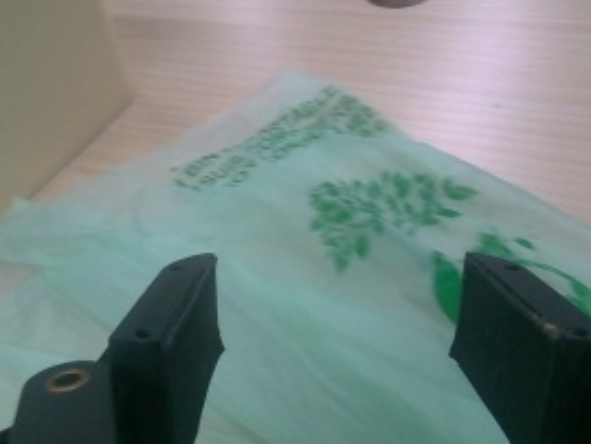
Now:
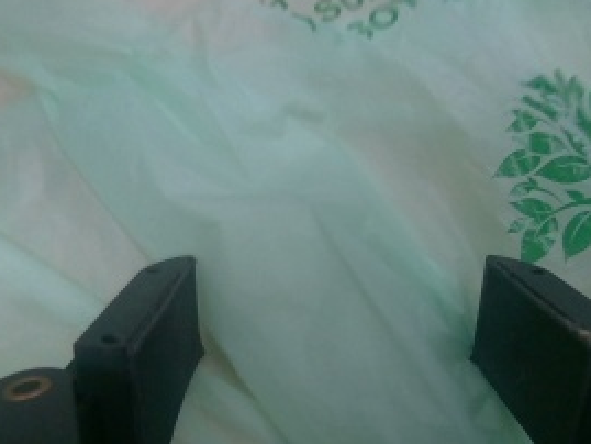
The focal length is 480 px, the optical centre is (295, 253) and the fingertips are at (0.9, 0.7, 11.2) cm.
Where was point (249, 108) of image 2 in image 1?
[170, 243]
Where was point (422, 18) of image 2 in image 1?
[262, 172]
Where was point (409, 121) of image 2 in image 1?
[263, 227]
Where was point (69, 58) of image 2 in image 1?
[60, 245]
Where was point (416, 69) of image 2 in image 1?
[262, 199]
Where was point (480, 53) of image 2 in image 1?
[298, 180]
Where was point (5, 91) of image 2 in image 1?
[23, 274]
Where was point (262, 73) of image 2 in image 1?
[175, 223]
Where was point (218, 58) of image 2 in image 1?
[147, 221]
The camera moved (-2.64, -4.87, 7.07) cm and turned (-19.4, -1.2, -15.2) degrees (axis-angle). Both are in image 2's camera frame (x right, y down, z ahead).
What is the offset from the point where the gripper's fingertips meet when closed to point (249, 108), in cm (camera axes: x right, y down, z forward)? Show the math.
Same point in image 1: (170, 243)
Lens distortion: small
Without the rotation = (170, 243) rotated by (19.4, 1.2, 15.2) degrees = (201, 40)
Shift in y = 40 - 108 = -68 px
Pixels from centre = 40 - 253 = -213 px
Depth = (focal length * move down - pixels from centre * move ahead) / shift = (480 * (-4.87) - (-213) * 7.07) / (-68) = (-2337.6 - (-1505.91)) / (-68) = -831.69 / (-68) = 12.2 cm
Right of the camera = (x - centre x) * depth / focal length = (249 - 295) * 12.2 / 480 = -1.2 cm
Down from the camera = (y - centre y) * depth / focal length = (108 - 253) * 12.2 / 480 = -3.7 cm
Offset = (right, down, depth) - fingertips = (-1.2, -3.7, 12.2) - (0.9, 0.7, 11.2) = (-2.1, -4.4, 1.0) cm
Would the fingertips close on that exact spot? no
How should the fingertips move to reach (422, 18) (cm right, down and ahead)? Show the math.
Same point in image 1: (262, 172)
Lens distortion: small
Without the rotation = (262, 172) rotated by (19.4, 1.2, 15.2) degrees = (317, -16)
Shift in x = 317 - 422 = -105 px
Pixels from centre = 317 - 295 = 22 px
Depth = (focal length * move right - pixels from centre * move ahead) / shift = (480 * (-2.64) - 22 * 7.07) / (-105) = (-1267.2 - 155.54) / (-105) = -1422.74 / (-105) = 13.5 cm
Right of the camera = (x - centre x) * depth / focal length = (422 - 295) * 13.5 / 480 = 3.6 cm
Down from the camera = (y - centre y) * depth / focal length = (18 - 253) * 13.5 / 480 = -6.6 cm
Offset = (right, down, depth) - fingertips = (3.6, -6.6, 13.5) - (0.9, 0.7, 11.2) = (2.7, -7.3, 2.3) cm
Would the fingertips close on that exact spot? no
